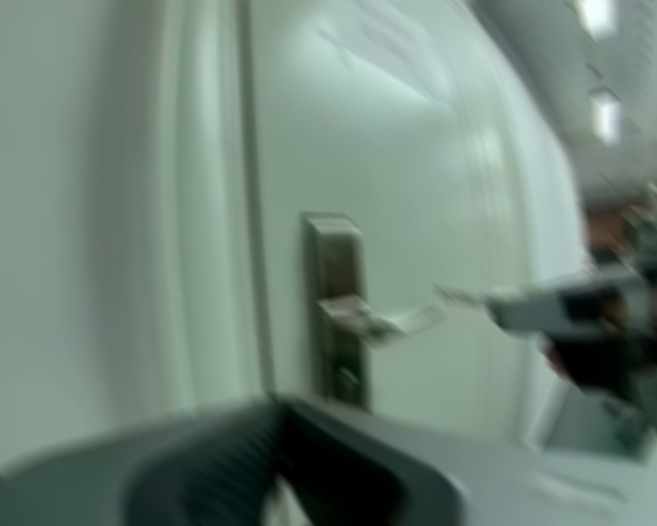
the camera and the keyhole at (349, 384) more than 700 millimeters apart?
No
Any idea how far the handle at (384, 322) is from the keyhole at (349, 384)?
93 millimeters
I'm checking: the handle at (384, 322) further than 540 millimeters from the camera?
No
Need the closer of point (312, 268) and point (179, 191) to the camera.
Point (179, 191)
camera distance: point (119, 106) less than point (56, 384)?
No
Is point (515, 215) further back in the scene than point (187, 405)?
Yes
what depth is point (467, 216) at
568 millimeters
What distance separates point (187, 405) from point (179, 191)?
178 millimeters
